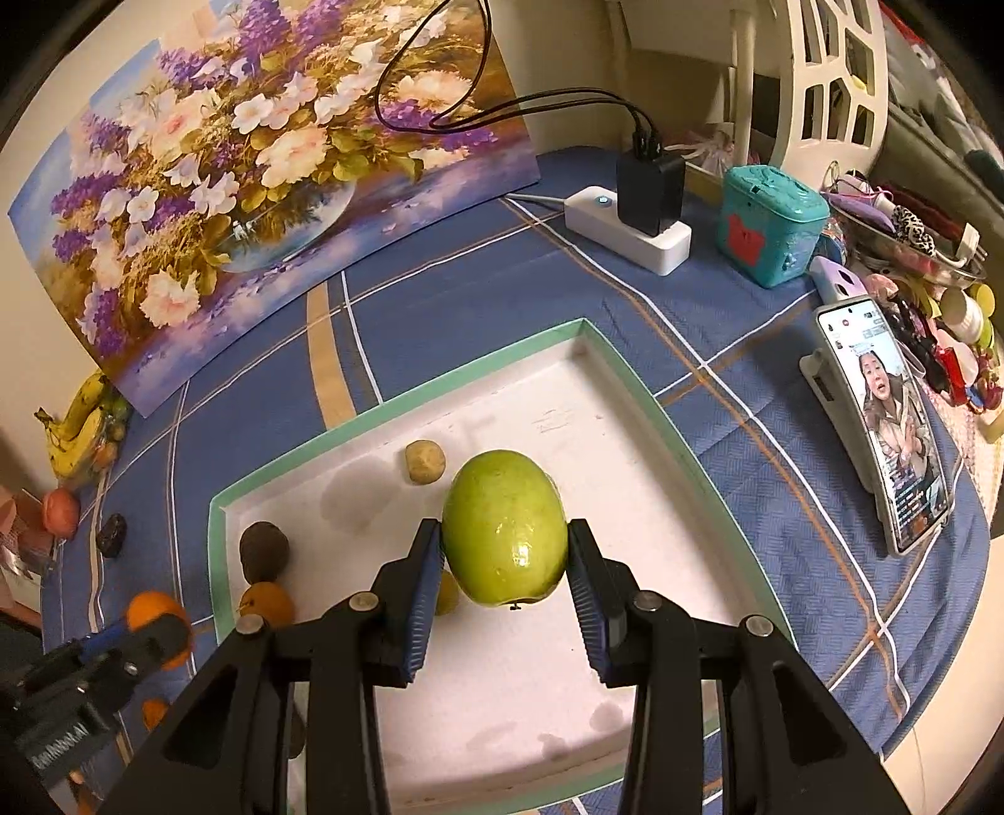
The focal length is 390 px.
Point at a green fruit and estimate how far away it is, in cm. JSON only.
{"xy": [503, 516], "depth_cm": 10.0}
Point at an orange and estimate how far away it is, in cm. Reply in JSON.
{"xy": [270, 601], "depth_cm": 17.7}
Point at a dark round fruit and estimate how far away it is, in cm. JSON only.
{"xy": [263, 541], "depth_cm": 19.3}
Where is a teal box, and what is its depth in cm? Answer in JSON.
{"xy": [772, 222], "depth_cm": 19.9}
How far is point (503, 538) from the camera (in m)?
0.099
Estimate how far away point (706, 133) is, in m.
0.343
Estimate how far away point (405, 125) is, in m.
0.284
